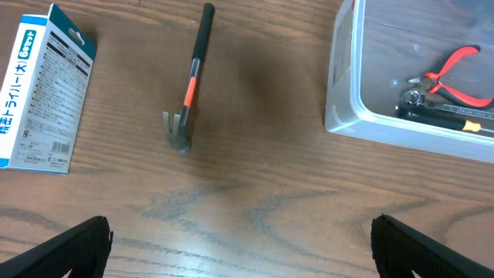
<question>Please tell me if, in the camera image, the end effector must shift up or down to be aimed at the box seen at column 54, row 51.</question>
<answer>up</answer>
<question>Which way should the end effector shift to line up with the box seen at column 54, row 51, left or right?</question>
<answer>left</answer>
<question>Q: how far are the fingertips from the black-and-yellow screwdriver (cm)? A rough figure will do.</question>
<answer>30</answer>
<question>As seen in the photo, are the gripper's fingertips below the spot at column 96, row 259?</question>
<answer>no</answer>
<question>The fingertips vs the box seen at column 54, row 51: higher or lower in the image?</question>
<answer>lower</answer>
